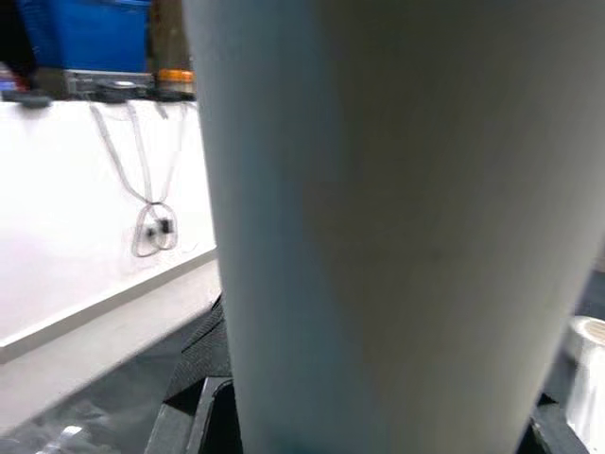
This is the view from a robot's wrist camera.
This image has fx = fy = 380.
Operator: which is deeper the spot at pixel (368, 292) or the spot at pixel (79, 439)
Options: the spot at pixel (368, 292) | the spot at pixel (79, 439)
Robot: the spot at pixel (79, 439)
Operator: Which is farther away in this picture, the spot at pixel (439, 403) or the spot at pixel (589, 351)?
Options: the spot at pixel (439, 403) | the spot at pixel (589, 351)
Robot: the spot at pixel (589, 351)
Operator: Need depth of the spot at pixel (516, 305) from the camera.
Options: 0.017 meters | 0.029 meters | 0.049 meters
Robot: 0.049 meters
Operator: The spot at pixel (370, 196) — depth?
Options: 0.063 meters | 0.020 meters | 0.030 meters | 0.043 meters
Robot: 0.043 meters
